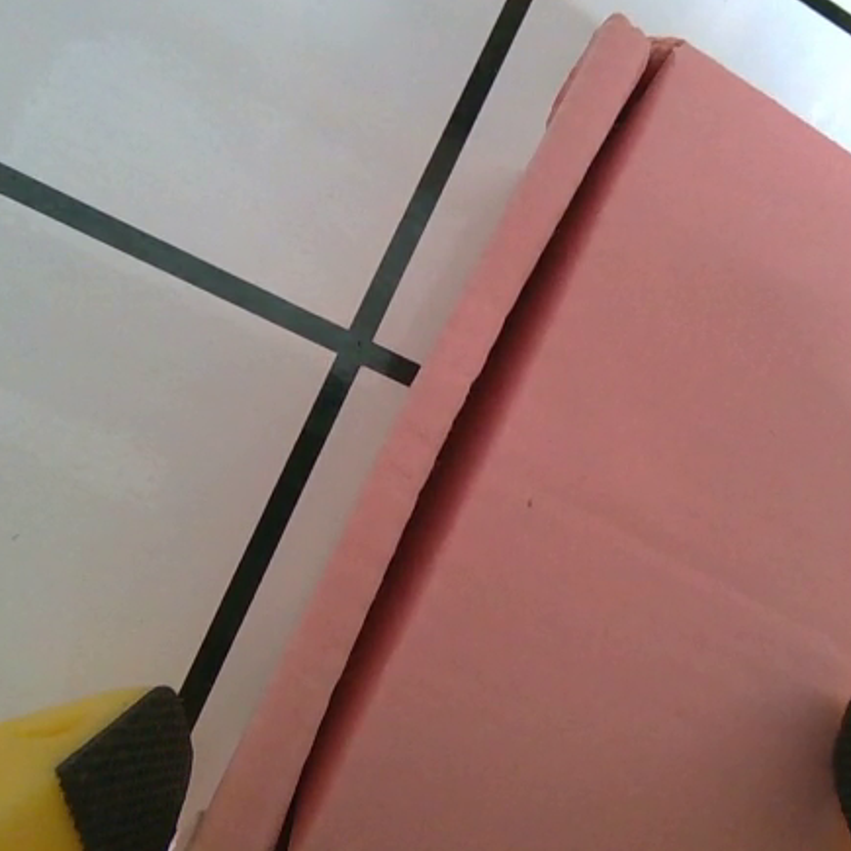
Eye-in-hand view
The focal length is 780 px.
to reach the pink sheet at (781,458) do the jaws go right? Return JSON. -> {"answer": true}
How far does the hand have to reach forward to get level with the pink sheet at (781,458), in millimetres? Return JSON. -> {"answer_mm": 12}
